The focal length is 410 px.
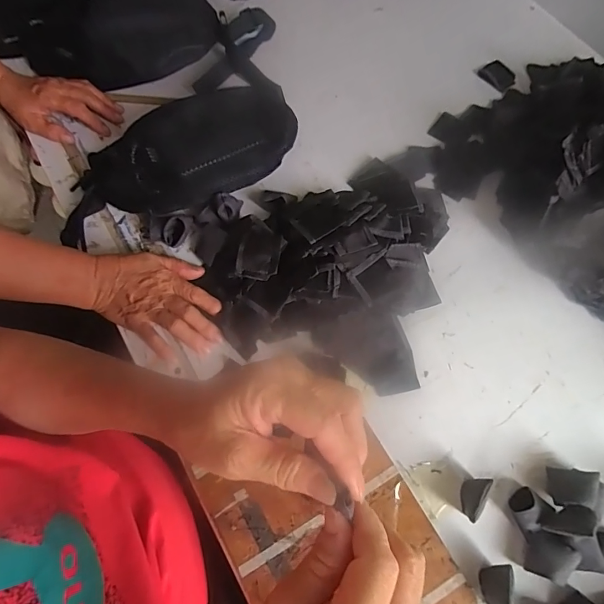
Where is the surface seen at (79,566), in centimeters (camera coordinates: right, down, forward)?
(-14.7, 17.5, 26.7)

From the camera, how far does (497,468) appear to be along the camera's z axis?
426mm

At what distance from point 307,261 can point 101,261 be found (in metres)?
0.23

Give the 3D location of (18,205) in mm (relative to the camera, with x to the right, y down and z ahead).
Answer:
(-358, -121, 527)

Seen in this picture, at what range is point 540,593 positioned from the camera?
37.8cm

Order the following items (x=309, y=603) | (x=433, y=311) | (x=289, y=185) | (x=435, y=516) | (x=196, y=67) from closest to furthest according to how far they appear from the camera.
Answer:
(x=309, y=603) < (x=435, y=516) < (x=433, y=311) < (x=289, y=185) < (x=196, y=67)

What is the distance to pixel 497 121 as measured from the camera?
612 millimetres

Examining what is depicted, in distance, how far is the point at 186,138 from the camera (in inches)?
21.25

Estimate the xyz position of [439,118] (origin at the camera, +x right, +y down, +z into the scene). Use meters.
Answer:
(0.207, -0.275, 0.626)

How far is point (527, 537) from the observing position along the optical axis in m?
0.39

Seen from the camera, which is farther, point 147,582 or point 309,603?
point 147,582

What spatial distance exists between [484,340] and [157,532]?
1.301ft

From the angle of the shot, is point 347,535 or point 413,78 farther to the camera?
point 413,78

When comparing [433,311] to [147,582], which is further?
[433,311]

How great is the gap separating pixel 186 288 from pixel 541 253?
1.429 feet

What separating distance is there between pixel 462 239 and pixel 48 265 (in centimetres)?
48.0

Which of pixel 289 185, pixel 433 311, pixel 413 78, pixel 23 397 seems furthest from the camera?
pixel 413 78

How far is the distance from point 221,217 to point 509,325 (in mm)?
372

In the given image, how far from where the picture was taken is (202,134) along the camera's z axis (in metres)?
0.53

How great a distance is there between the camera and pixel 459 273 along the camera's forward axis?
0.52m

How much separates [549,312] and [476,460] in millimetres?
205

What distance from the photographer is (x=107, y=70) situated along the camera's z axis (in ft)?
2.11

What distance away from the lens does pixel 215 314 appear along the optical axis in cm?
47.6
